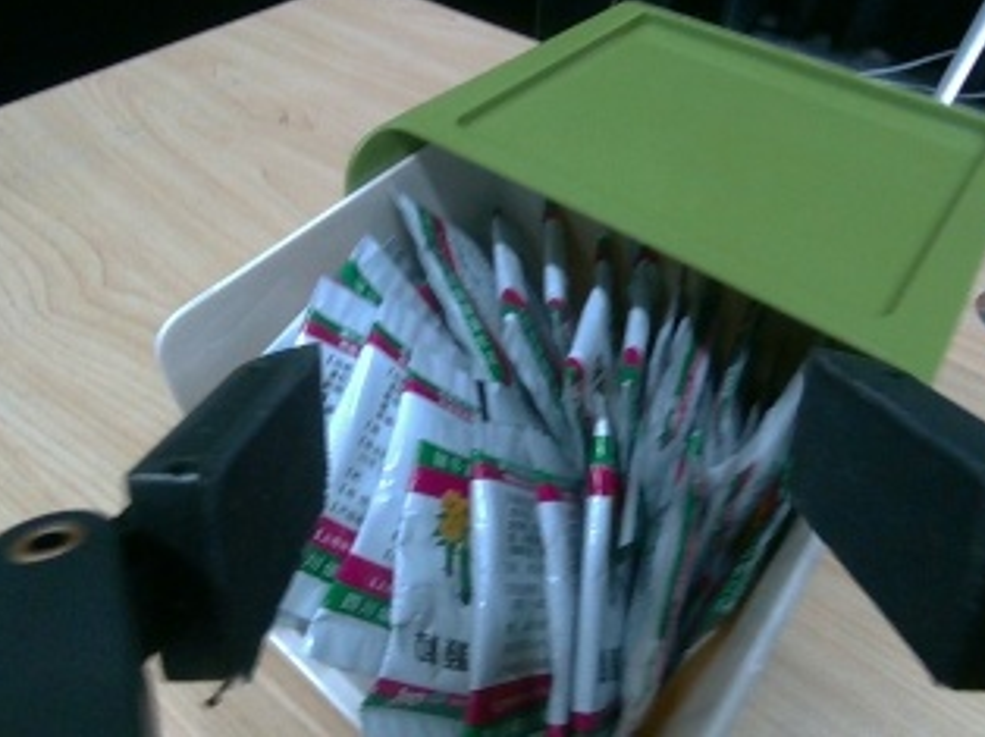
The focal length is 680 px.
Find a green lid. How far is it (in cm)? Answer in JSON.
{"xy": [798, 177], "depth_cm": 17.7}
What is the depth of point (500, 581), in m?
0.158
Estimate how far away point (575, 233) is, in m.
0.216
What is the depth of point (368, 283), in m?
0.185
